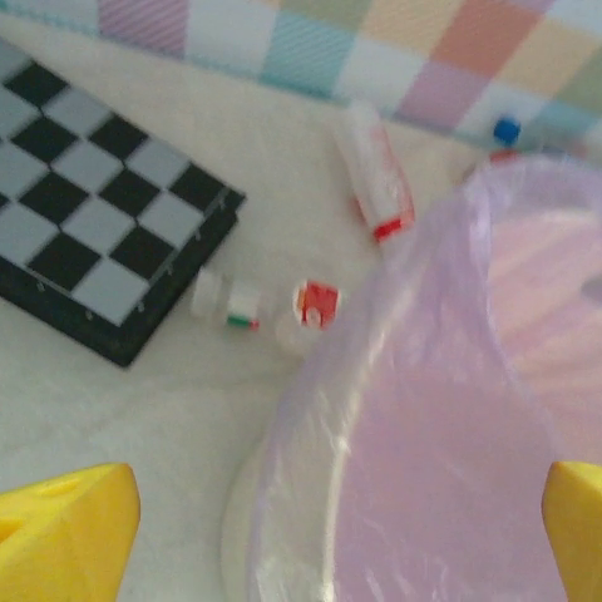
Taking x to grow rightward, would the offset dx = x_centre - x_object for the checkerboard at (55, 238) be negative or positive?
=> Positive.
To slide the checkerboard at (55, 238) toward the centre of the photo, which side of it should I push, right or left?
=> Left.
